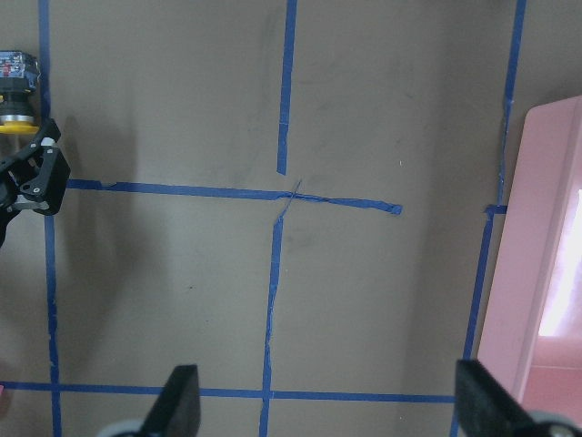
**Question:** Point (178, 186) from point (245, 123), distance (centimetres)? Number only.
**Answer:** 9.6

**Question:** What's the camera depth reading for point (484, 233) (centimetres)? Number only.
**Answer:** 47.3

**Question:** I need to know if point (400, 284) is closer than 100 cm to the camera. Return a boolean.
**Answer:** true

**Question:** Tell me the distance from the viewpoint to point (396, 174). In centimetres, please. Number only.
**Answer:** 45.5

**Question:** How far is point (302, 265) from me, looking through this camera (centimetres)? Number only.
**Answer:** 46.9

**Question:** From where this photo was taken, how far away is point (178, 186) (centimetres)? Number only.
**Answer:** 44.5

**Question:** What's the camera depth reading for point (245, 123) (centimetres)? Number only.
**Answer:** 43.6

